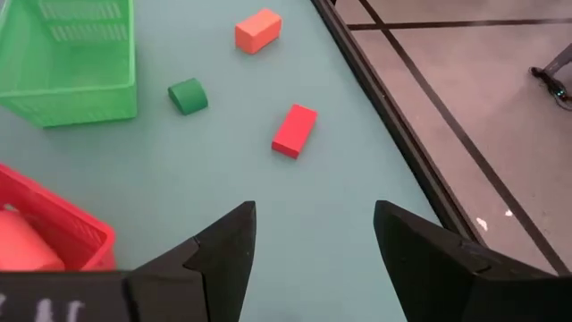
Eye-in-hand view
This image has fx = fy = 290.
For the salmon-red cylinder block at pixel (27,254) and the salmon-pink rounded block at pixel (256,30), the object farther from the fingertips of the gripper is the salmon-pink rounded block.
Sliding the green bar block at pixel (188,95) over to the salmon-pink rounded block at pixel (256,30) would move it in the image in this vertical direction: up.
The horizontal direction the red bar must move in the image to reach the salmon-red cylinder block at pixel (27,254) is left.
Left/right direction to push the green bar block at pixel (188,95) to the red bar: right.
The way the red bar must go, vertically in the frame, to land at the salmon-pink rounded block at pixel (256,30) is up.
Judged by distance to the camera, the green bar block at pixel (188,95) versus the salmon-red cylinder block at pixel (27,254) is farther.
